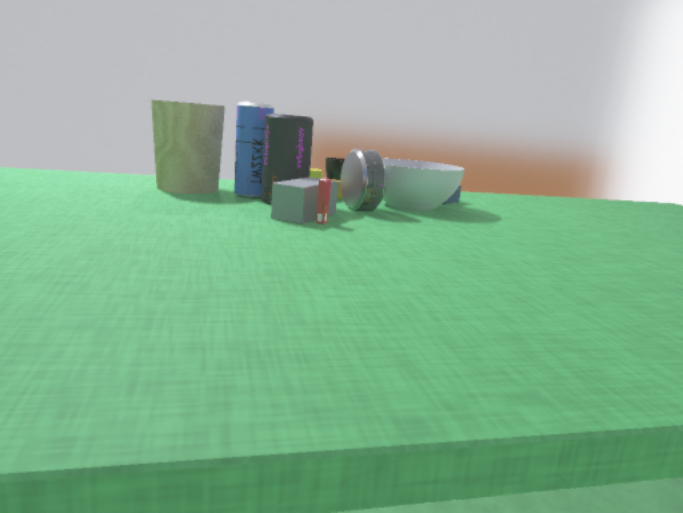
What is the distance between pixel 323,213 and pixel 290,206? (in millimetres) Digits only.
40

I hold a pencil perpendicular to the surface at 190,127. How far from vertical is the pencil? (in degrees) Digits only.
87

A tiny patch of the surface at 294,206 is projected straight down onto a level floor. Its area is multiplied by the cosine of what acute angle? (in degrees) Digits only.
90

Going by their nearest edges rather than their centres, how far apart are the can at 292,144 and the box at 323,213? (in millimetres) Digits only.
87

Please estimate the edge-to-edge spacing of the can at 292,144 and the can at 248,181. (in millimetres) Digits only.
6

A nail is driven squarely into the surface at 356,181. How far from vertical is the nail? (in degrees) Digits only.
90

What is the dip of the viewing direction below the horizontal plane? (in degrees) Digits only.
15

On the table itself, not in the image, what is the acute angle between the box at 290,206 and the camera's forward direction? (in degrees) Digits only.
23

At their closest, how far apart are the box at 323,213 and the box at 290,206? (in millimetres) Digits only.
7

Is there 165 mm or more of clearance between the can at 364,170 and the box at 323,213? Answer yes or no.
no

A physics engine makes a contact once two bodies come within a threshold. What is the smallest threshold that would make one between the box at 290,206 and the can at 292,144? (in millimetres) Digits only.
14

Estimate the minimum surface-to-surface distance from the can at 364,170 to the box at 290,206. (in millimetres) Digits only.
31

